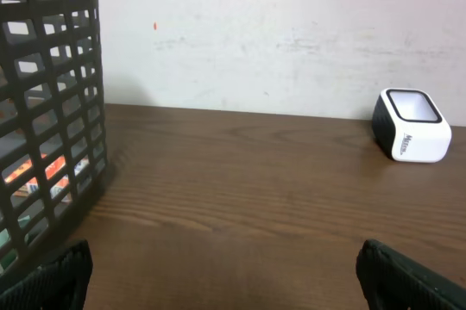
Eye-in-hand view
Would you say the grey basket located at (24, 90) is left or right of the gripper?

left

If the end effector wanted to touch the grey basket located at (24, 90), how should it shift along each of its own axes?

Left by 14.8 centimeters, up by 2.5 centimeters and forward by 13.6 centimeters.

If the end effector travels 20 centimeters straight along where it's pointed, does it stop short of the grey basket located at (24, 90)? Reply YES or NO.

NO.

